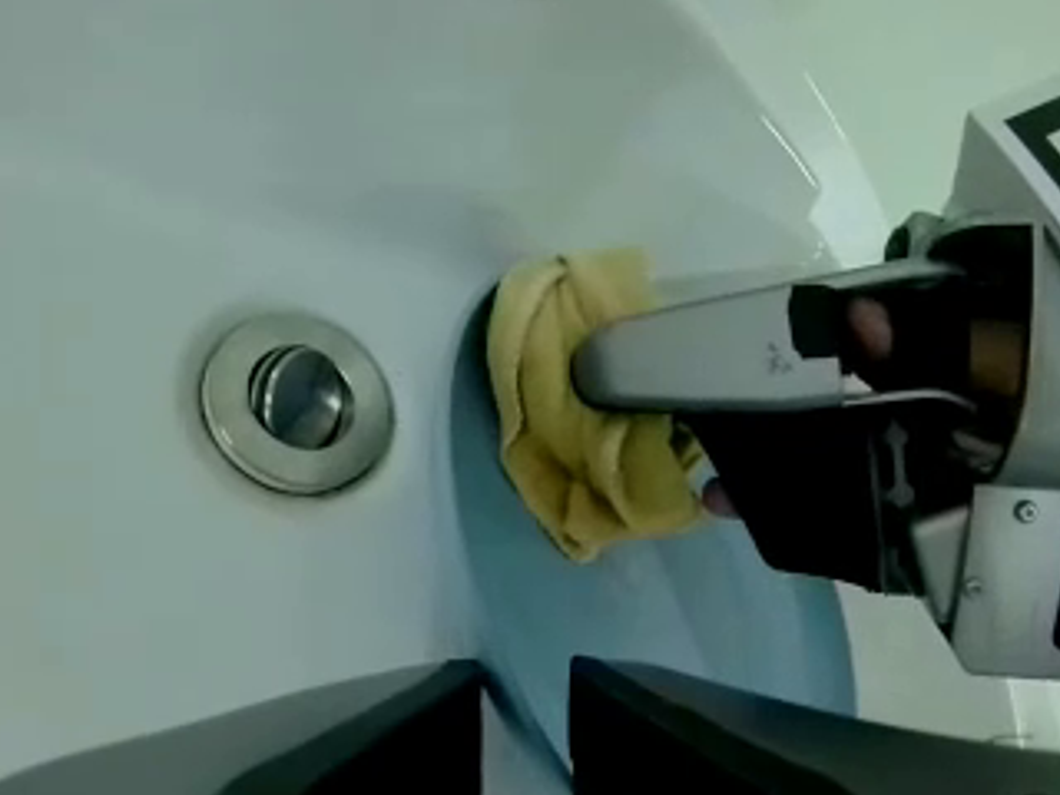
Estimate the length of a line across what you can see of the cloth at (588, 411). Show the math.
True size: about 9.8 cm
Endpoints: (543, 260), (627, 542)
Size in the image = sqrt((627 - 543)^2 + (542 - 260)^2) = 294 px
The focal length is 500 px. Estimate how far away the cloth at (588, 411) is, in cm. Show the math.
Distance = focal length * true size / size in the image = 500 * 9.8 / 294 = 16.7 cm
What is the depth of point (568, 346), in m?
0.156
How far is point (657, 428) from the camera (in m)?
0.152
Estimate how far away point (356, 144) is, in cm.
14.7
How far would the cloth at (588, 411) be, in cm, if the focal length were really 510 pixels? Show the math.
Distance = focal length * true size / size in the image = 510 * 9.8 / 294 = 17.0 cm
